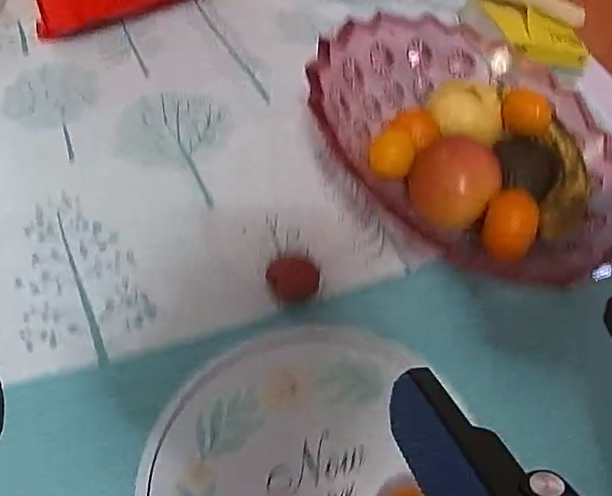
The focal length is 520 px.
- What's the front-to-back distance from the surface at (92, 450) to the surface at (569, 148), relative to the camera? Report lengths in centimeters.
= 13.3
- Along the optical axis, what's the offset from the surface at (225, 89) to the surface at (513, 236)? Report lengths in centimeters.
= -10.4
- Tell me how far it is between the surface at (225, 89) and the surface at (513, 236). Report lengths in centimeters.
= 26.2
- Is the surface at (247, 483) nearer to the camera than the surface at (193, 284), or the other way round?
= surface at (247, 483)
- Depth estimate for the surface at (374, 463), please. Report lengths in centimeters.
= 28.1
